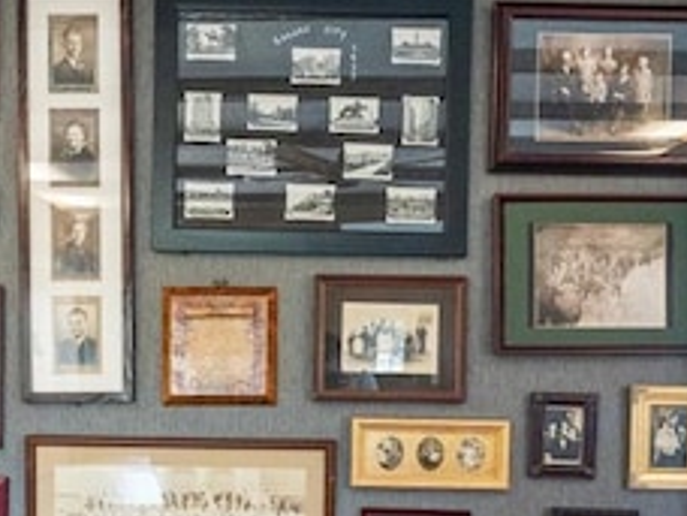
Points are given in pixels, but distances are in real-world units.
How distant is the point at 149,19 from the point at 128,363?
0.63 metres

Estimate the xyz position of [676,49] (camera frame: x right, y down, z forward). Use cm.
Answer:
(61, -37, 204)

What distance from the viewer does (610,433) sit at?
196 cm

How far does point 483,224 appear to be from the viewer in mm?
2015

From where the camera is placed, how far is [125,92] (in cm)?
203

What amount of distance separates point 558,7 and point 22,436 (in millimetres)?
1261

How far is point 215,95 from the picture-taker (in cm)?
203

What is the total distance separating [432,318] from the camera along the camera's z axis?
1.99 meters

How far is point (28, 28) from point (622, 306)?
1.20m

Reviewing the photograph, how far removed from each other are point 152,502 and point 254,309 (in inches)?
15.9

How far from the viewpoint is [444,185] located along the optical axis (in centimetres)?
201

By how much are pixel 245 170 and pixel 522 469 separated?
75cm

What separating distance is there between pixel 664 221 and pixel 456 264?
39 centimetres

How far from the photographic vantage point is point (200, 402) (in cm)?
197

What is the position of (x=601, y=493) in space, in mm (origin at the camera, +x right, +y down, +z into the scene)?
(477, 436, 1951)

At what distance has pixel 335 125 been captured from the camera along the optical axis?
6.64ft

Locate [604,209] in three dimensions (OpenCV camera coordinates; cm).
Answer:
(48, -8, 201)

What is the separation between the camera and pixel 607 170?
2.02 meters
